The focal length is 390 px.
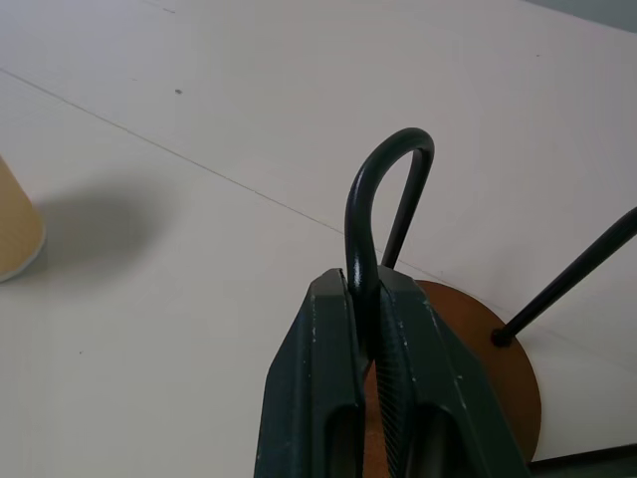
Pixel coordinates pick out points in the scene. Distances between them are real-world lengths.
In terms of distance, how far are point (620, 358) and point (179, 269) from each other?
25.1 centimetres

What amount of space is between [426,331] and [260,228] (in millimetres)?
187

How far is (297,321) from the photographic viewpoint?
0.07m

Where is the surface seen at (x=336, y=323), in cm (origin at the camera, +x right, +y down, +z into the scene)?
(0.4, 1.5, 7.0)

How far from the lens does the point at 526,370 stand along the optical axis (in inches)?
7.94

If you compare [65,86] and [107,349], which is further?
[65,86]

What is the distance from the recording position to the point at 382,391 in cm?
7.6

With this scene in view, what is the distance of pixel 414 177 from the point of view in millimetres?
120

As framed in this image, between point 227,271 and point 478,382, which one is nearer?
point 478,382

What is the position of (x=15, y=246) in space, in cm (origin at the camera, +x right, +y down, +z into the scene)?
(-15.2, 0.4, 19.8)

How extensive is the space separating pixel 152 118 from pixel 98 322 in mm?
166

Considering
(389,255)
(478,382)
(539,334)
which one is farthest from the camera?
(539,334)

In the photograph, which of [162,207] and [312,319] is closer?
[312,319]

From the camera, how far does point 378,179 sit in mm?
89

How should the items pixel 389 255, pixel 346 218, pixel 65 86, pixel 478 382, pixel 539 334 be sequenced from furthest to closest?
pixel 65 86 → pixel 539 334 → pixel 389 255 → pixel 346 218 → pixel 478 382

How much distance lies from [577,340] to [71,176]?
328mm

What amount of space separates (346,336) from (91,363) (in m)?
0.17

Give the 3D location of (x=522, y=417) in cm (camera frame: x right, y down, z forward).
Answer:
(10.2, 8.7, 18.9)

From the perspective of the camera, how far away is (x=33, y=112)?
11.54 inches

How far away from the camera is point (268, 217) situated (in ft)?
0.83

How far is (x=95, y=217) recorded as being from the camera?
24.1 centimetres

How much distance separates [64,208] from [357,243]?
0.757 feet

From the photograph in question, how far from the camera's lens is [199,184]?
26.4 centimetres
